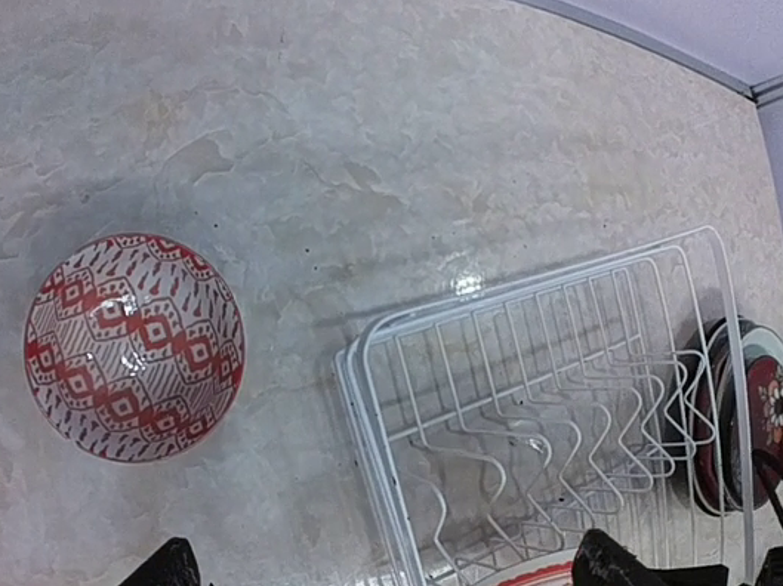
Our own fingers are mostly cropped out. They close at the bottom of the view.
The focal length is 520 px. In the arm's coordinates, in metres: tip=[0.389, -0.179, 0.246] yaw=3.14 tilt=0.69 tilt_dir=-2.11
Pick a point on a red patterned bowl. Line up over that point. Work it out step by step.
Red patterned bowl: at (135, 341)
Where the gripper would land: (235, 434)
Error right in the image ≈ -0.057 m
Error up in the image ≈ 0.053 m
Image right, in the arm's axes = (cos(yaw), sin(yaw)) = (cos(3.14), sin(3.14)) = (-1.000, 0.002)
Image up, in the arm's axes = (-sin(yaw), cos(yaw)) = (-0.002, -1.000)
Move = error right * image right + error up * image up = -0.057 * (-1.000, 0.002) + 0.053 * (-0.002, -1.000) = (0.057, -0.053) m
Goal = tip + move = (0.389, -0.179) + (0.057, -0.053) = (0.446, -0.232) m
Length of the move = sqrt(0.057^2 + (-0.053)^2) = 0.078 m
Lined up before the move (within 0.02 m)? 0.078 >= 0.02, so no
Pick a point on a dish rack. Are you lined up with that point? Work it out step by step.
Dish rack: at (520, 412)
Where the gripper would land: (235, 434)
Error right in the image ≈ 0.213 m
Error up in the image ≈ 0.003 m
Image right, in the arm's axes = (cos(yaw), sin(yaw)) = (cos(3.14), sin(3.14)) = (-1.000, 0.002)
Image up, in the arm's axes = (-sin(yaw), cos(yaw)) = (-0.002, -1.000)
Move = error right * image right + error up * image up = 0.213 * (-1.000, 0.002) + 0.003 * (-0.002, -1.000) = (-0.213, -0.003) m
Goal = tip + move = (0.389, -0.179) + (-0.213, -0.003) = (0.176, -0.182) m
Length of the move = sqrt((-0.213)^2 + (-0.003)^2) = 0.213 m
Lined up (within 0.02 m)? 0.213 >= 0.02, so no
